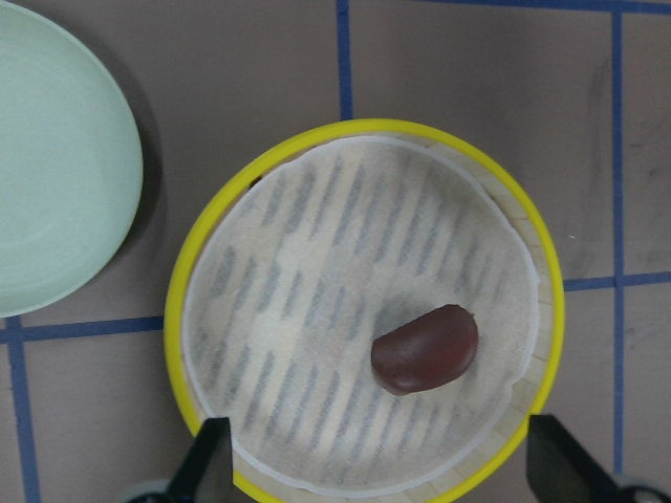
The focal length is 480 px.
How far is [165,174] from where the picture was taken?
0.342 meters

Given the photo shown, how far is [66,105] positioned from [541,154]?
0.360m

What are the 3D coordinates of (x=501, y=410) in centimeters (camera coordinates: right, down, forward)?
(9.8, 9.7, 29.5)

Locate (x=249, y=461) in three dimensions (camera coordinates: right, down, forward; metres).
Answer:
(-0.051, 0.118, 0.270)

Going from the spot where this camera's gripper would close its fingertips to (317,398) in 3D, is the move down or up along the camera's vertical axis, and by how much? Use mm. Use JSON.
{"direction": "down", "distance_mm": 30}

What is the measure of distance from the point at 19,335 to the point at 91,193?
0.110 m

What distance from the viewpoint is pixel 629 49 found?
415 millimetres

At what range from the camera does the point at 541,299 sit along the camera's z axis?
0.945ft

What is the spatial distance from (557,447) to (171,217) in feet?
0.956

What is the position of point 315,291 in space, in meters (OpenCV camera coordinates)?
(-0.015, 0.024, 0.285)

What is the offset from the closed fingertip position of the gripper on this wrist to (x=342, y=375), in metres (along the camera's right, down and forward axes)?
(-0.011, 0.017, 0.131)

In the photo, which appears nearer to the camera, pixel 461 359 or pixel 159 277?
pixel 461 359

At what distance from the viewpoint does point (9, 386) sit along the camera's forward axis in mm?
332

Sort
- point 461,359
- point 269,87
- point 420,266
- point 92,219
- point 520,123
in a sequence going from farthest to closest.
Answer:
point 520,123
point 269,87
point 92,219
point 420,266
point 461,359

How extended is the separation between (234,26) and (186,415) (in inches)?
10.38

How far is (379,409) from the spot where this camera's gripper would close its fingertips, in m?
0.143

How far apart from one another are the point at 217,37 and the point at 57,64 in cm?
10.6

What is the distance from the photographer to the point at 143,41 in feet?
1.093

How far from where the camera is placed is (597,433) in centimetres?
43.6

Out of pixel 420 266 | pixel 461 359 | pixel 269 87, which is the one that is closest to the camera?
pixel 461 359

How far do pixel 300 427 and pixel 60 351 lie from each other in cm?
18.1

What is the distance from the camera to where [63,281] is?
31.8 centimetres

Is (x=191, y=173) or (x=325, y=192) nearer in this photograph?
(x=325, y=192)

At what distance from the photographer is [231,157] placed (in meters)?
0.351

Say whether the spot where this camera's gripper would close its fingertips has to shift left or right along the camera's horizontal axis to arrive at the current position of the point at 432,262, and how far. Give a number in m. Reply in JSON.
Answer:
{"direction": "right", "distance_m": 0.045}

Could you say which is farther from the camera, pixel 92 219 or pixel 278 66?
pixel 278 66

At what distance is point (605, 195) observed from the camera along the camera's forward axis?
42.0cm
